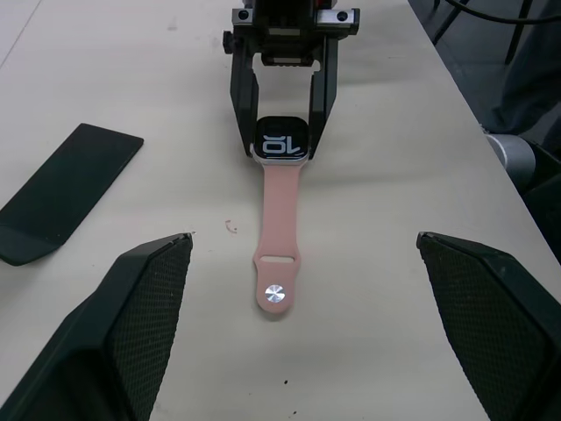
distance from camera to pixel [509, 318] in centimeters? A rough figure will do. Leave out the unit.
Answer: 6
Q: distance between pixel [509, 318] and the pink strap at [278, 237] in centimeters? A rough figure will do. Leave out the unit.
Answer: 15
Pixel [100, 310] — depth in centimeters? A rough figure will do. Leave out the unit.
Answer: 6
Let me know the depth of the pink strap at [278, 237]. (in centimeters) A rough figure will do. Leave out the unit.
Answer: 21
